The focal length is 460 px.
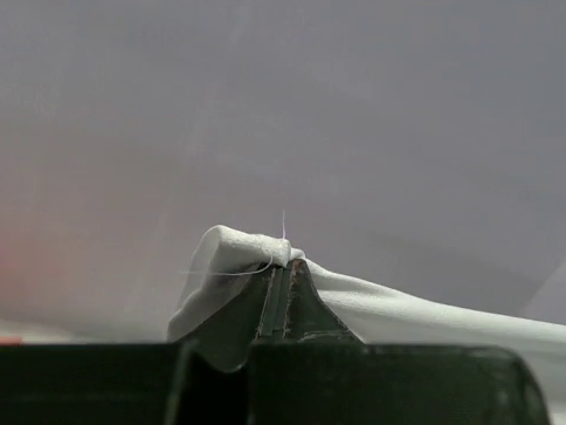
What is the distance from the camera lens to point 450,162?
76.9cm

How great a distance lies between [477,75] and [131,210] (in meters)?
0.571

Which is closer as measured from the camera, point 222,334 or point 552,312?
point 222,334

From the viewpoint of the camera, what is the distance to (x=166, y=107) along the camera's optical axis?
643 mm

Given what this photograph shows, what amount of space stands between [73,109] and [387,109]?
0.448 meters

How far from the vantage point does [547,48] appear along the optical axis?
26.89 inches

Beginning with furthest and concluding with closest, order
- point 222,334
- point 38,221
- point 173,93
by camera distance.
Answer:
point 38,221 > point 173,93 > point 222,334

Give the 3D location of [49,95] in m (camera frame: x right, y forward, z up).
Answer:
(-0.304, 0.609, 0.152)

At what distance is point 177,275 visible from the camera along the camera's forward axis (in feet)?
2.631

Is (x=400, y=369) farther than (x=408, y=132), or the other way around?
(x=408, y=132)

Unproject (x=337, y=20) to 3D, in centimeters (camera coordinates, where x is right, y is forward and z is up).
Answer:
(7.4, 61.6, 25.8)

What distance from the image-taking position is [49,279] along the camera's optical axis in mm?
761

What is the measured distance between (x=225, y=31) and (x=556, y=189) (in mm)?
668

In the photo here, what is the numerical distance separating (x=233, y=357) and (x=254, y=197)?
0.676 meters

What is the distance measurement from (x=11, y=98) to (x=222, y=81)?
0.272m

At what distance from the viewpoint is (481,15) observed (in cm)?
64.0

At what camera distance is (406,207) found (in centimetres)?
80.7

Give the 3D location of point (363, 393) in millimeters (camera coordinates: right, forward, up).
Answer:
(6, 32, -13)

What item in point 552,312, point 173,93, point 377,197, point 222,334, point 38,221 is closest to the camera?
point 222,334

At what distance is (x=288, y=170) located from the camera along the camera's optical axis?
28.62 inches

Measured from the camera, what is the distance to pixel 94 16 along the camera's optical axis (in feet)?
1.867

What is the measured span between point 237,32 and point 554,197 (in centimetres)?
66.5

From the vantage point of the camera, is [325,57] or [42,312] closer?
[325,57]
